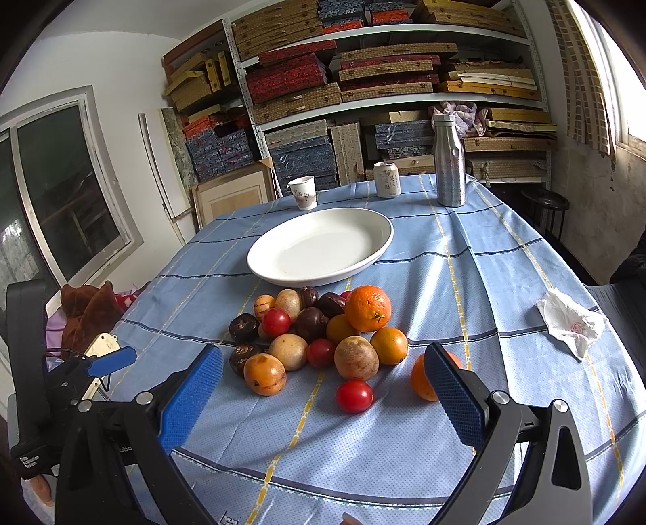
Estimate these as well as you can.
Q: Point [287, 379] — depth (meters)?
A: About 0.244 m from the camera.
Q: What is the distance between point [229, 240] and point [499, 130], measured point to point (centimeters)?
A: Approximately 148.0 cm.
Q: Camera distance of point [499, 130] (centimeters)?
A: That's 96.5 cm.
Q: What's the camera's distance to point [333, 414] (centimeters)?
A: Around 19.8 cm.
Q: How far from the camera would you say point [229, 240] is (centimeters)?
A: Roughly 63.0 cm.
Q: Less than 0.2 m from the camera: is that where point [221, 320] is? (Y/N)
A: N
